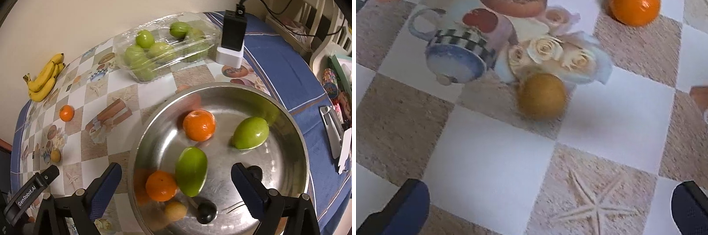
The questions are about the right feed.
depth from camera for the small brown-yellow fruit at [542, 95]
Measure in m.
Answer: ~0.159 m.
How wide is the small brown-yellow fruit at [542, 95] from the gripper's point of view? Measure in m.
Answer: ~0.029 m.
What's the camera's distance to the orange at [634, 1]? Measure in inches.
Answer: ~7.1 in.
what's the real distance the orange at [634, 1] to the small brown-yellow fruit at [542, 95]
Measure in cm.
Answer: ~9.0 cm.
